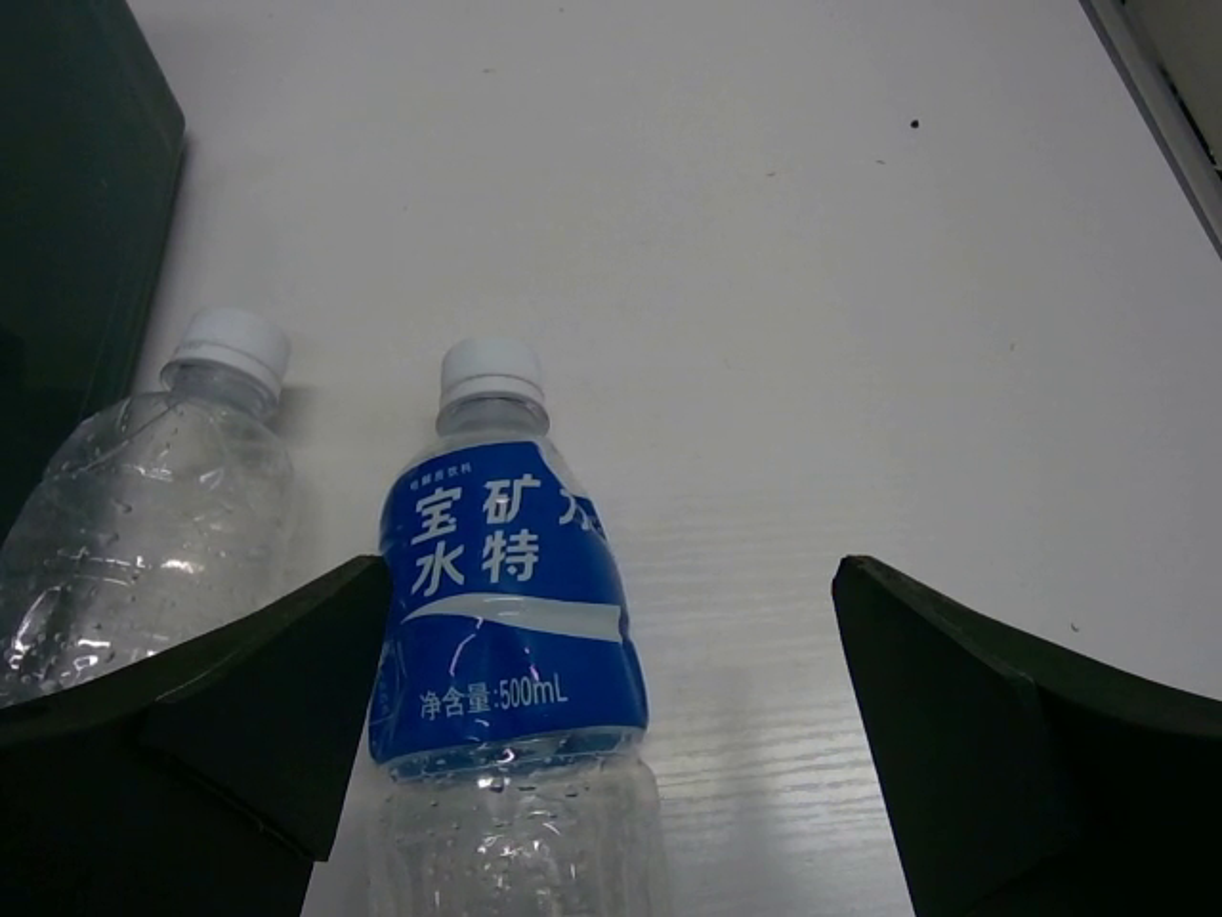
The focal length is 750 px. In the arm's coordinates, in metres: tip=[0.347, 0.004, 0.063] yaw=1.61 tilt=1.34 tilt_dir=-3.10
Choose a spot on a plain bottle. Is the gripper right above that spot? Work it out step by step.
Plain bottle: pixel (153, 516)
Going straight down, the gripper lands at: (615, 618)
Offset right in the image ~ -0.114 m
Offset up in the image ~ 0.026 m
Image right, in the arm's axes = (cos(yaw), sin(yaw)) = (cos(1.61), sin(1.61)) = (-0.039, 0.999)
Image up, in the arm's axes = (-sin(yaw), cos(yaw)) = (-0.999, -0.039)
Move = offset right * image right + offset up * image up = -0.114 * (-0.039, 0.999) + 0.026 * (-0.999, -0.039) = (-0.022, -0.115) m
New position = tip + move = (0.347, 0.004) + (-0.022, -0.115) = (0.325, -0.111) m
Length of the move = sqrt((-0.022)**2 + (-0.115)**2) = 0.117 m
Lined up (within 0.02 m)? 0.117 >= 0.02, so no
